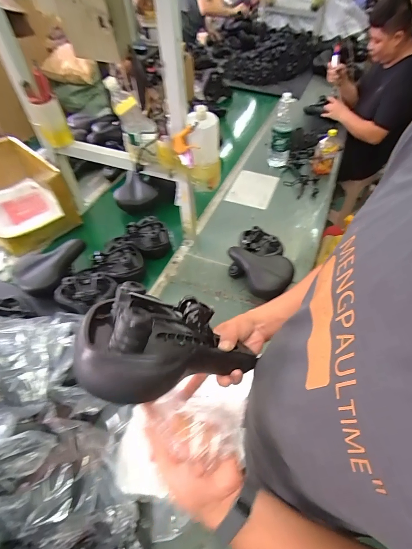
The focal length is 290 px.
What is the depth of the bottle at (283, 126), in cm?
144.8
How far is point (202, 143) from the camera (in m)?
0.86
